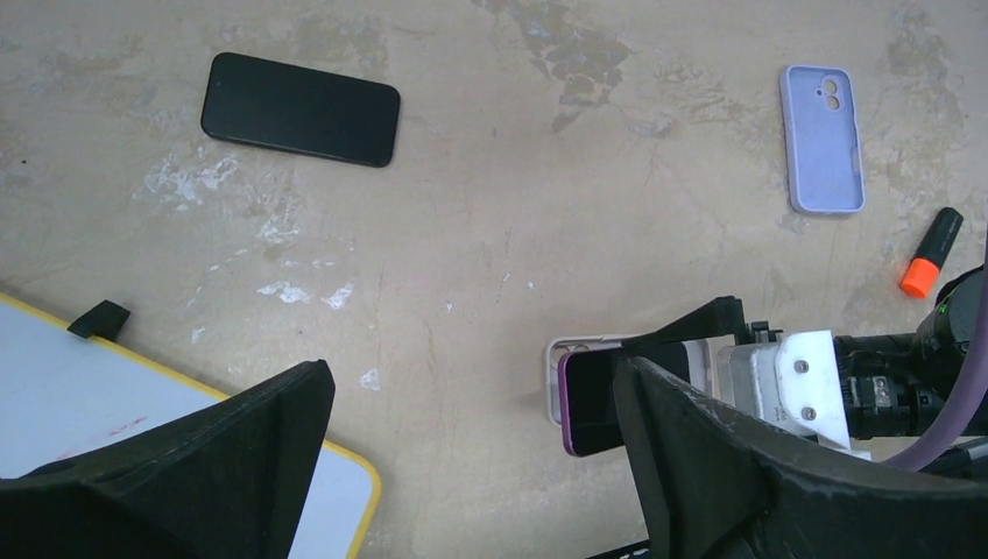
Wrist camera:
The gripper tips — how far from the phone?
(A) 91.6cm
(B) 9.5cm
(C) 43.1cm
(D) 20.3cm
(D)
